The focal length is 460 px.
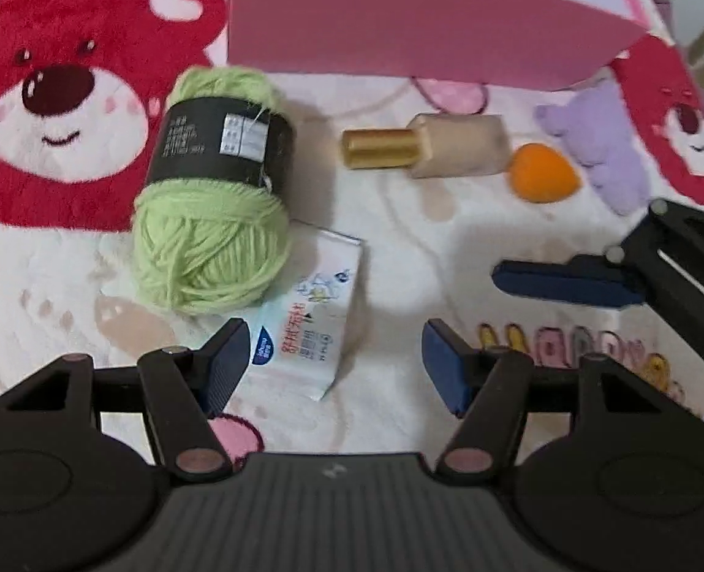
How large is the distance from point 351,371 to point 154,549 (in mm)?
200

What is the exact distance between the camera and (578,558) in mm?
45

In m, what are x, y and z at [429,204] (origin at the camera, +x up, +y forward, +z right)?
(0.050, 0.282, 0.048)

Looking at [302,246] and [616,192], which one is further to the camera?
[616,192]

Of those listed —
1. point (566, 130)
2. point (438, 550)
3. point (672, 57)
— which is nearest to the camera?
point (438, 550)

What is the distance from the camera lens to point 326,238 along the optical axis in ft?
0.802

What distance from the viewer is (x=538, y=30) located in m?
0.240

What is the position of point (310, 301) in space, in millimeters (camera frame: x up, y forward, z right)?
(-8, 229, -21)

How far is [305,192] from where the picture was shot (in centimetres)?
26.2

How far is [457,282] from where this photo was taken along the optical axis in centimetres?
27.6

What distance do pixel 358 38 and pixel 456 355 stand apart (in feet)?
0.692

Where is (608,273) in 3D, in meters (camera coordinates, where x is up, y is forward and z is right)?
(0.002, 0.144, 0.090)

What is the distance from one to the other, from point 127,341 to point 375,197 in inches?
6.49

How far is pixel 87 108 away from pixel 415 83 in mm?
221

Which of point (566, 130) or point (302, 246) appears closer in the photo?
point (302, 246)

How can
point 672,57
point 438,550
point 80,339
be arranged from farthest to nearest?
point 672,57
point 80,339
point 438,550

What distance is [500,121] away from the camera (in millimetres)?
279

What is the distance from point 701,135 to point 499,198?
308 mm

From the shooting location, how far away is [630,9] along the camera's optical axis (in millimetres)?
245

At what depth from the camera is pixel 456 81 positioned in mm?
307

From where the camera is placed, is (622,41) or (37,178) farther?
(622,41)

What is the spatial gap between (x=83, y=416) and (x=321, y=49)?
0.815ft

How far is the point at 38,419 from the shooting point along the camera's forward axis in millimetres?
65
